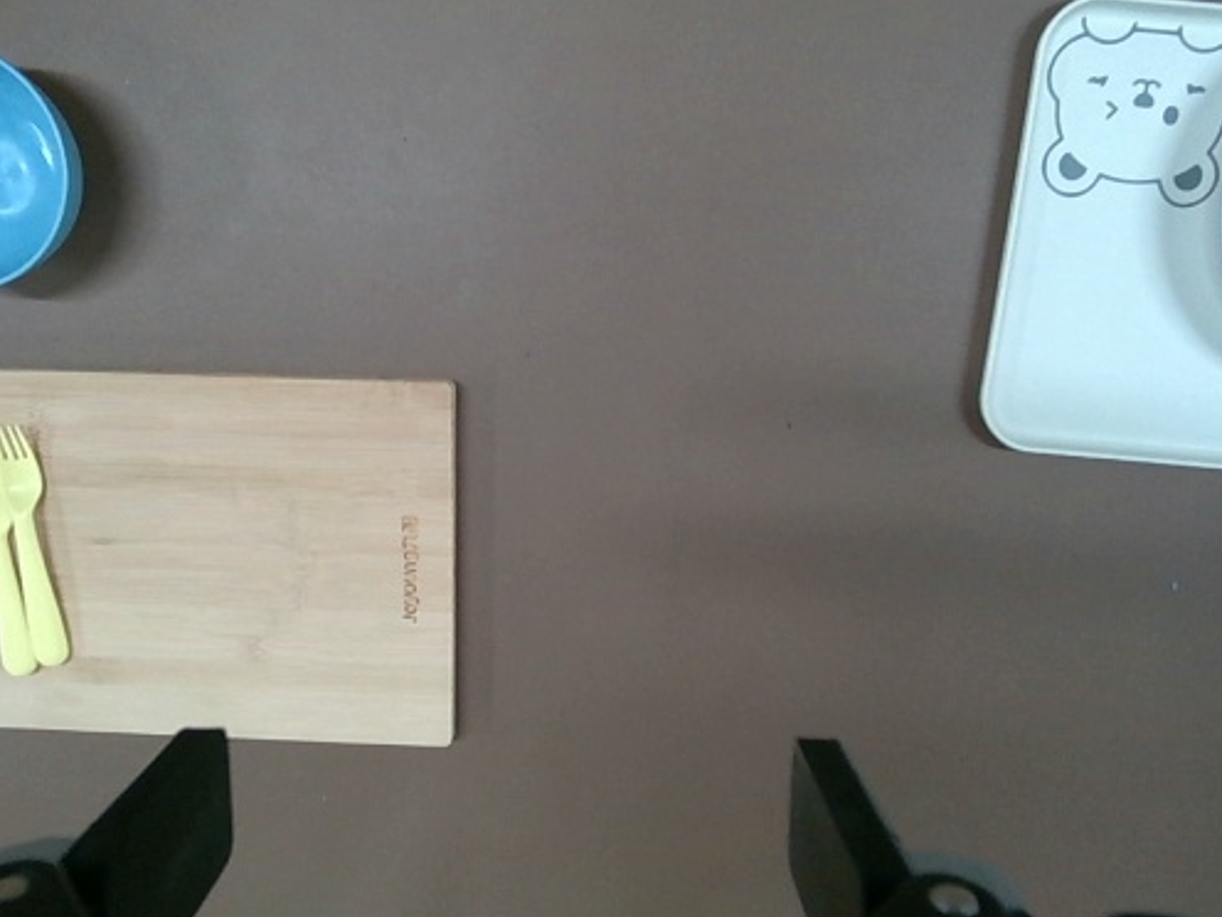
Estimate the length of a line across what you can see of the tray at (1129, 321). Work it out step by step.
True size ~ 26.9 cm
Opposite edges: (1163, 461), (1203, 4)
Size in the image = sqrt((1203 - 1163)**2 + (461 - 4)**2) = 459 px
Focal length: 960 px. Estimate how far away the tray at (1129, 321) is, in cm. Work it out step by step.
Distance from the camera = focal length * true size / size in the image = 960 * 26.9 / 459 = 56.3 cm
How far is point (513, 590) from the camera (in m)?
0.614
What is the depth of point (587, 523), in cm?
60.5
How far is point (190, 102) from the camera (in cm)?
56.5
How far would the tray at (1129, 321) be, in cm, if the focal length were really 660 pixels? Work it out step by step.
Distance from the camera = focal length * true size / size in the image = 660 * 26.9 / 459 = 38.7 cm
